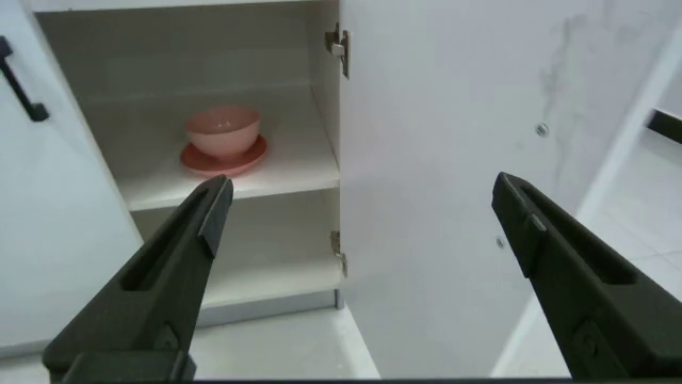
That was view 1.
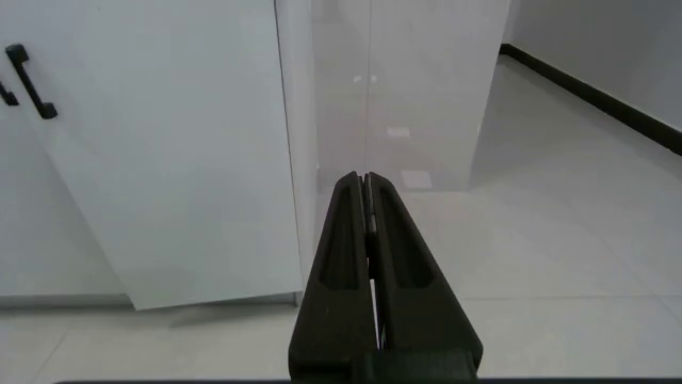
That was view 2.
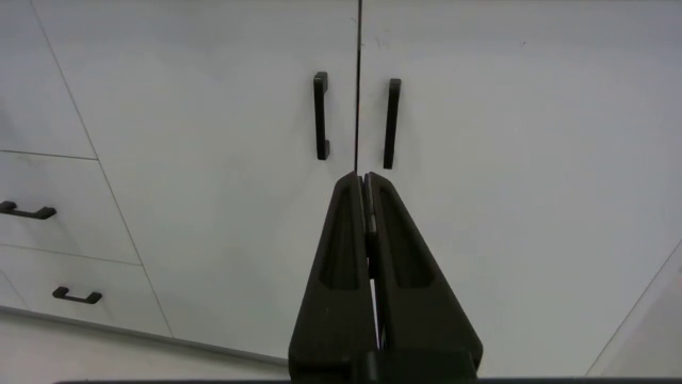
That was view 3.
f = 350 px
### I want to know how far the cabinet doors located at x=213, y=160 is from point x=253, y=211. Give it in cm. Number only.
9.2

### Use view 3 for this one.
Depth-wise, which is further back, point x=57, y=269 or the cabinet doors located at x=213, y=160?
point x=57, y=269

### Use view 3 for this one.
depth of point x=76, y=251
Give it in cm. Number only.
63.8

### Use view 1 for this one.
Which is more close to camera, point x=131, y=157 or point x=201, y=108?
point x=131, y=157

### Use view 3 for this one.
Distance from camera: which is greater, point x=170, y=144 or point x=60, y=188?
point x=60, y=188

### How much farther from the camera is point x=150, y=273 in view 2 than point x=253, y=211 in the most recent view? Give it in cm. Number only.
26.9

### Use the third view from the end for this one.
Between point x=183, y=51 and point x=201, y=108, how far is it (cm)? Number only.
14.0

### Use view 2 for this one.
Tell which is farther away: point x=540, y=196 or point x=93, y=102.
point x=540, y=196

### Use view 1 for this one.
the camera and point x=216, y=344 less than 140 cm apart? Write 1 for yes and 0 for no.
1

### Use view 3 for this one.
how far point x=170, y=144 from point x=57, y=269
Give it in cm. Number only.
45.7

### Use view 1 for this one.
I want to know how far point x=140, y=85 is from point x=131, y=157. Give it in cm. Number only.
27.7

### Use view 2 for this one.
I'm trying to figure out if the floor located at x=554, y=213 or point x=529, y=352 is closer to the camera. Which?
point x=529, y=352

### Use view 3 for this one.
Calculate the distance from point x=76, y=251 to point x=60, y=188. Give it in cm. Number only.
14.6

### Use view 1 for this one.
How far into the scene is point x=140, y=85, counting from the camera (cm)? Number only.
84.1

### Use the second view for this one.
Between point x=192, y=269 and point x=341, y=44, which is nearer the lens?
point x=192, y=269

